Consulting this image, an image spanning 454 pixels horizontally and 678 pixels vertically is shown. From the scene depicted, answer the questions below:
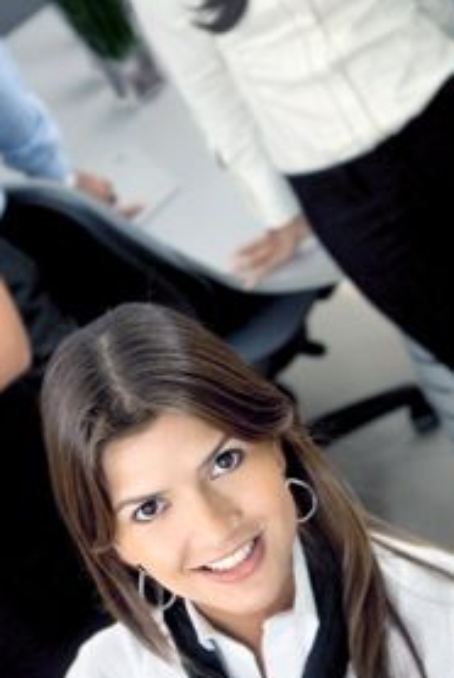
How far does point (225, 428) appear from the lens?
141cm

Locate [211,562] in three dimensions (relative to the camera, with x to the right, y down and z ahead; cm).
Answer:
(-1, 16, 142)

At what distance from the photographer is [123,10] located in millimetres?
3292

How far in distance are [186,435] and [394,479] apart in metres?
1.97

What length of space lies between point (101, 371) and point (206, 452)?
94mm

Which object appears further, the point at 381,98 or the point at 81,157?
the point at 81,157

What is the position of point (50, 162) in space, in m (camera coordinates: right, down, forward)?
(-0.27, -0.27, 2.96)

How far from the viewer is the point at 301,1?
225 centimetres

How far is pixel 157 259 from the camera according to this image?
270 centimetres

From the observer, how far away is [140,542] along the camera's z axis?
1429 mm

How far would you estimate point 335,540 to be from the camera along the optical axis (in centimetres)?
149

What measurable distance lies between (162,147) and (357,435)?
656mm

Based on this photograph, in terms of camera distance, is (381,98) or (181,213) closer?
(381,98)

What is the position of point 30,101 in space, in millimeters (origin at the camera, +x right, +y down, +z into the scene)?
(-296, -358, 2935)

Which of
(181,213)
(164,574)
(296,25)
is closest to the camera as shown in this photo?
(164,574)

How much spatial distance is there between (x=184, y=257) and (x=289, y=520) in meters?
1.32

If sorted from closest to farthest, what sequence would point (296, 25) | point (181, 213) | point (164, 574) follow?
1. point (164, 574)
2. point (296, 25)
3. point (181, 213)

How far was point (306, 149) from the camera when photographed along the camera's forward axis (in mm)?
2337

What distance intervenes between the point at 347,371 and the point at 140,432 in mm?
2312

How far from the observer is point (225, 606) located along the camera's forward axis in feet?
4.79

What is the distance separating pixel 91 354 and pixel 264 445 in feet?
0.47

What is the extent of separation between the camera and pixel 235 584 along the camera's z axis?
1431mm

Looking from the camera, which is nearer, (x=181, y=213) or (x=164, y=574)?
(x=164, y=574)
